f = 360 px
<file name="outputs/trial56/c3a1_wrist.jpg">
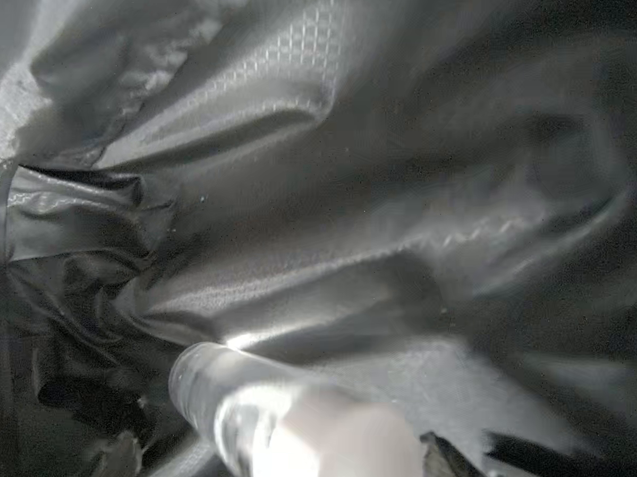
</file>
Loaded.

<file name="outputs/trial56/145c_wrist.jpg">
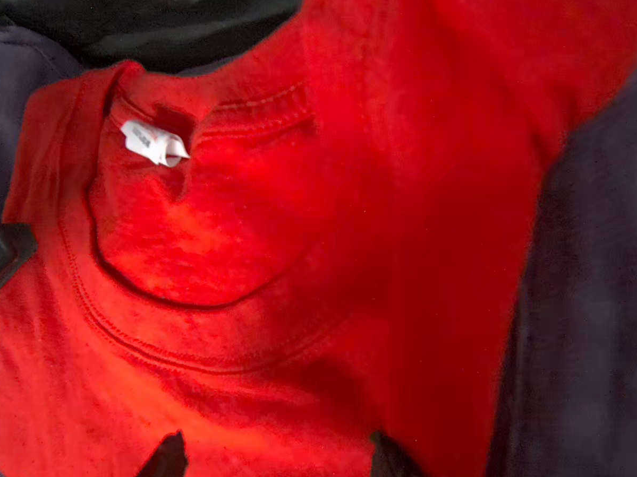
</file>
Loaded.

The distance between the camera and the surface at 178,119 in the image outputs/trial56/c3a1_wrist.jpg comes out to 171 millimetres.
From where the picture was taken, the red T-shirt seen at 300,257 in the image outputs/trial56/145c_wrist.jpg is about 103 millimetres away.
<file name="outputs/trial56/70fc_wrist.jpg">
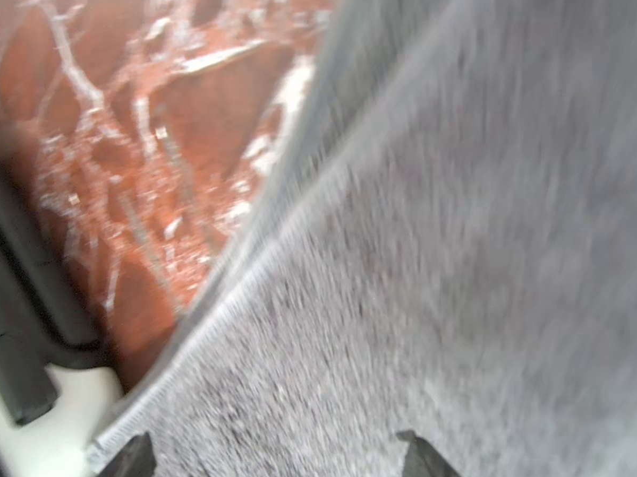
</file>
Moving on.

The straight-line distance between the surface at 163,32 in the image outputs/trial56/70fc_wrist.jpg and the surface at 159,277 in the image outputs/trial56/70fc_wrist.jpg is 127 millimetres.
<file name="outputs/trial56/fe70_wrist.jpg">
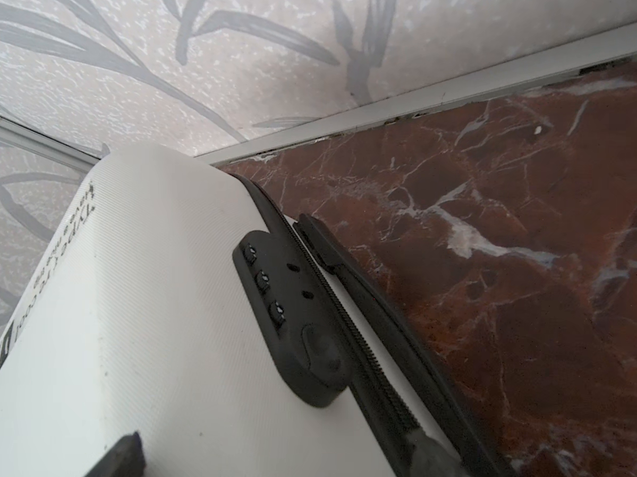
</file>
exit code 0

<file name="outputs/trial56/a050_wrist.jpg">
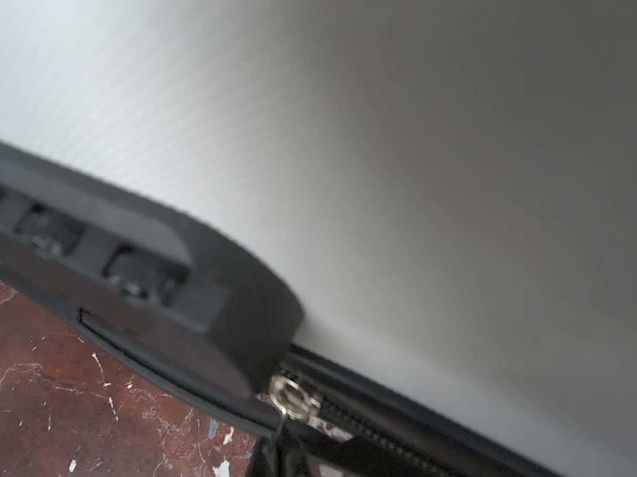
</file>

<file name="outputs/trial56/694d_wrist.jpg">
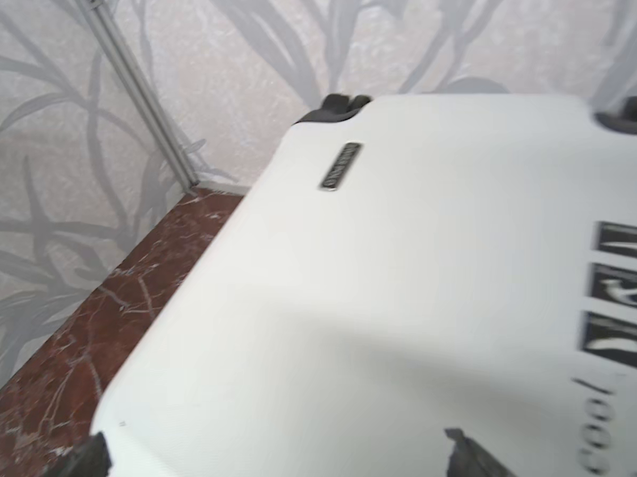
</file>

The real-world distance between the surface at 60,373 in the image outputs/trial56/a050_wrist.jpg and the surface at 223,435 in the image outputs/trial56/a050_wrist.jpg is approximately 111 millimetres.
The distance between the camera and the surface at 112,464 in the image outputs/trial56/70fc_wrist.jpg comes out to 74 millimetres.
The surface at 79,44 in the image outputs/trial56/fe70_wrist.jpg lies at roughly 368 millimetres from the camera.
